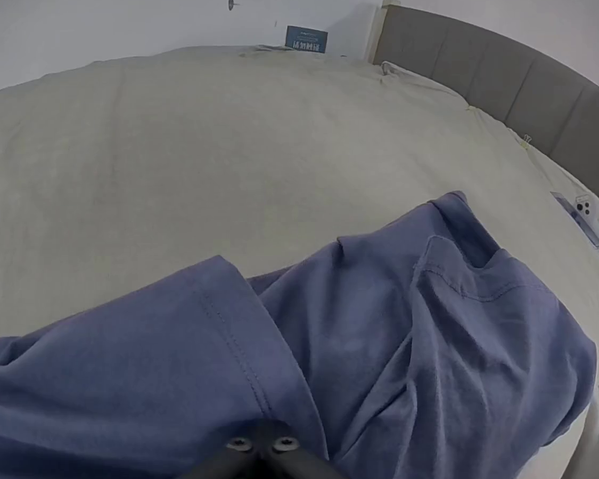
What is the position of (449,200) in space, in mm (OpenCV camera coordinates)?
(111, -32, 209)

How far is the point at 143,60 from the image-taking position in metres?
0.646

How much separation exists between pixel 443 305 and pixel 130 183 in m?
0.228

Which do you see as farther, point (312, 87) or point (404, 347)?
point (312, 87)

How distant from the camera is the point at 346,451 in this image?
0.321 ft

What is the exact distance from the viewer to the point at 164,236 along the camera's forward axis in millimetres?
177

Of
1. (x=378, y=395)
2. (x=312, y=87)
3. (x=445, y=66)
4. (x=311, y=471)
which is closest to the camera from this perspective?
(x=311, y=471)

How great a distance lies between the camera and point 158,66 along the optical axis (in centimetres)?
57.0

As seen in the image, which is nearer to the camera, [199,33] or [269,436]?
[269,436]

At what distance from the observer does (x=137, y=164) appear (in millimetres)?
231

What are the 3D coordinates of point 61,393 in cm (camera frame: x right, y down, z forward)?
(-8.8, 5.4, 7.7)

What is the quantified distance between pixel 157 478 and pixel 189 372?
45 millimetres

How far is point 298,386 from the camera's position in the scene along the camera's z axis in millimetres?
99

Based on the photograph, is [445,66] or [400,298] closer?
[400,298]

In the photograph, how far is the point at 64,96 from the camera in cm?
37.9

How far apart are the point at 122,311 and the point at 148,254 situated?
7.1 cm

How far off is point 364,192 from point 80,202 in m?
0.236

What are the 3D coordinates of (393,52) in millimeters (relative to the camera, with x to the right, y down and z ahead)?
(371, -729, 1012)

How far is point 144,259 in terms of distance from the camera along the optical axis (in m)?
0.160

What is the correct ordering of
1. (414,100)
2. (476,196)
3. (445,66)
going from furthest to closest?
(445,66) → (414,100) → (476,196)

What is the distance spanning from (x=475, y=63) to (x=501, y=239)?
2.555 ft

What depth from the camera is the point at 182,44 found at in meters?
0.850

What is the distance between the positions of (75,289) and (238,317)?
4.04 inches
